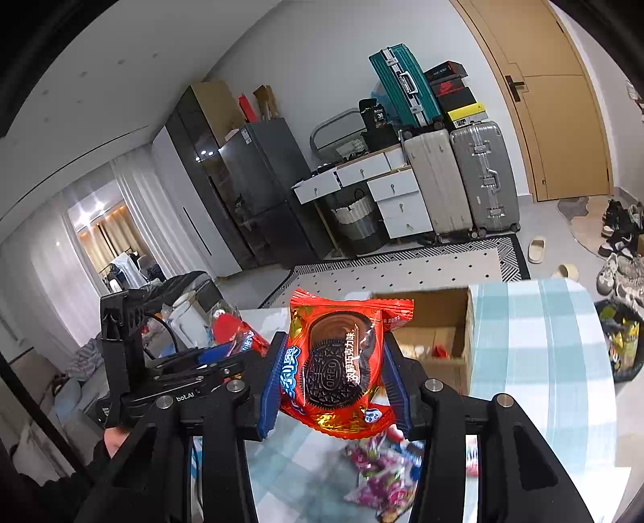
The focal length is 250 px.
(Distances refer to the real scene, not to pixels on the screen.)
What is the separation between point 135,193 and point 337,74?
338.0cm

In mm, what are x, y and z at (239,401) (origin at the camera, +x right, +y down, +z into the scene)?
(-30, 39, 68)

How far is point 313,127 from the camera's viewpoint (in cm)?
214.2

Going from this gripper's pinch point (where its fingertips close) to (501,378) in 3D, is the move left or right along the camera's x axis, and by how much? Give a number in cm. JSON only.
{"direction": "right", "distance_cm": 29.0}

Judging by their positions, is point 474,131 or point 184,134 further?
point 184,134

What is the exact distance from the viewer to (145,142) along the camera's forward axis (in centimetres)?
267.3

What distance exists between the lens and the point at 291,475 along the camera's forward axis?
13.61 inches

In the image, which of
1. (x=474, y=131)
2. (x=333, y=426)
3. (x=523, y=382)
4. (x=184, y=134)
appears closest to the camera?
(x=333, y=426)

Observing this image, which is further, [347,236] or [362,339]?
[347,236]

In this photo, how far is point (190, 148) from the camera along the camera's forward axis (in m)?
2.523

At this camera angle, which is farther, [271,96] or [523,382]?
[271,96]

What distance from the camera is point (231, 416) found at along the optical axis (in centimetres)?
5.8

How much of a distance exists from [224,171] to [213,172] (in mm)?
248

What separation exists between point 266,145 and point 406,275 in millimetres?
1719

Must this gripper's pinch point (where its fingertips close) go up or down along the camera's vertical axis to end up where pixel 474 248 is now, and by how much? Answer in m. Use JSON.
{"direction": "up", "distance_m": 0.237}

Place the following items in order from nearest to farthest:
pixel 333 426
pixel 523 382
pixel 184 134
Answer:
pixel 333 426 → pixel 523 382 → pixel 184 134

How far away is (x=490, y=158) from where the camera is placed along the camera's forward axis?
121.9 centimetres

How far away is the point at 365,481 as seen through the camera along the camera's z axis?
10.25 inches

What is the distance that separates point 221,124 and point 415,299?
2.904 meters

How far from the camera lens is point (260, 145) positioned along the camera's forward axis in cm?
198.3

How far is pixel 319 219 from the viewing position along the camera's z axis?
236.4 centimetres

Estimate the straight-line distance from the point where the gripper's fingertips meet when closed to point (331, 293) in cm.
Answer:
173.9

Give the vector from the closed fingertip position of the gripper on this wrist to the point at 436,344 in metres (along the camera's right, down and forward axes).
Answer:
(0.207, 0.098, 0.328)

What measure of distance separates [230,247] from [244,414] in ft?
11.697

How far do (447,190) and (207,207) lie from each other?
2.985 m

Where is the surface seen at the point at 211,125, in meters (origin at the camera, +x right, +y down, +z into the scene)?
(-1.387, -1.740, 2.165)

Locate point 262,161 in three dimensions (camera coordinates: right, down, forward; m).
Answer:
(-0.664, -1.099, 2.071)
